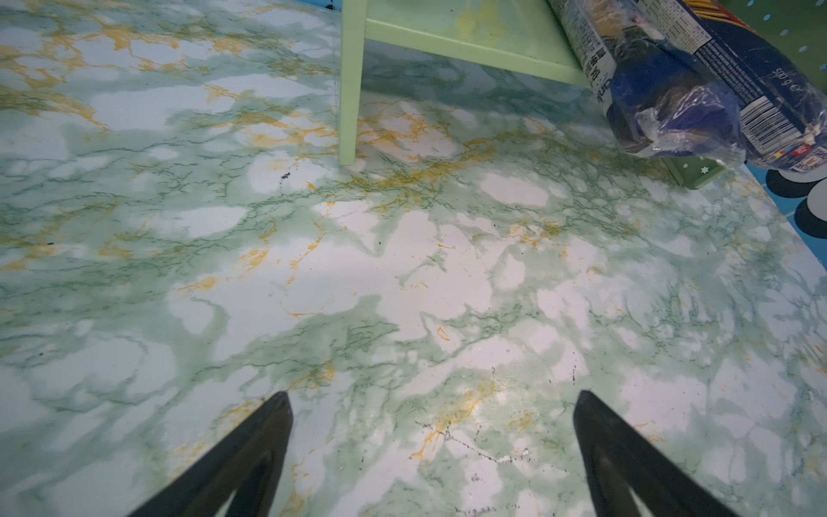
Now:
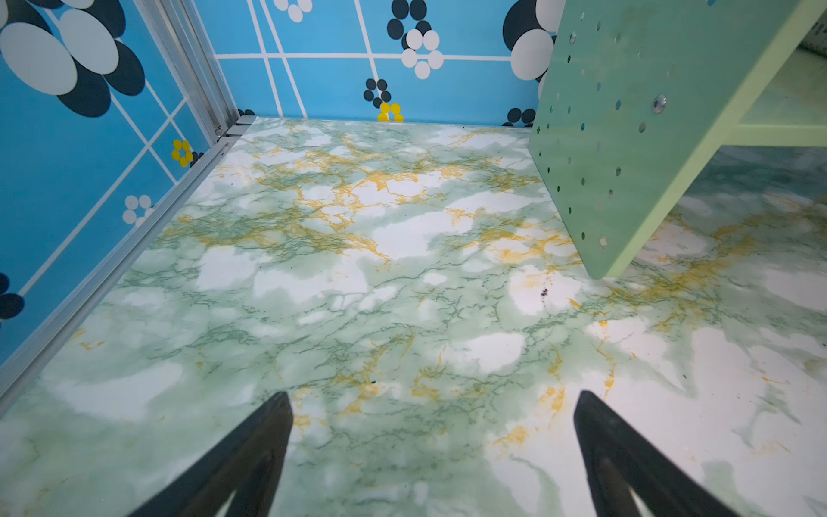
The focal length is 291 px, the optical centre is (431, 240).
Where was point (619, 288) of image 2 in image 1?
[361, 177]
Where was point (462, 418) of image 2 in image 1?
[152, 272]
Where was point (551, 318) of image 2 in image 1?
[282, 197]
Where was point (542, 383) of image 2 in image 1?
[248, 246]
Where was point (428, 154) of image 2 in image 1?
[204, 19]
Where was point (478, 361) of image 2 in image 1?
[188, 228]
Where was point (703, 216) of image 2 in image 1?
[467, 128]
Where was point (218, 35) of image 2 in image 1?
out of view
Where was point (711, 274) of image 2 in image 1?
[444, 172]
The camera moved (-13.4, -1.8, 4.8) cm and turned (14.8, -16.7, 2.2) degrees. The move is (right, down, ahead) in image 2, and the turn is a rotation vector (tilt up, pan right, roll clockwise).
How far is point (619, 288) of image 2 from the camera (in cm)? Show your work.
Same point in image 1: (361, 177)
Lens distortion: small
With the camera's turn undone = (361, 177) rotated by (-14.8, 16.7, -2.2) degrees = (447, 255)
Parallax in x = 447 - 619 = -172 px
Pixels from centre = 447 - 431 = 16 px
Depth = (focal length · move right - pixels from centre · move ahead) / parallax = (291 · (-13.4) - 16 · 4.8) / (-172) = (-3899.4 - 76.8) / (-172) = -3976.2 / (-172) = 23.1 cm
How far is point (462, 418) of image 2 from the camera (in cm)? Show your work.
Same point in image 1: (152, 272)
Lens distortion: small, but non-square pixels can throw off triangulation
Depth ≈ 16.5 cm
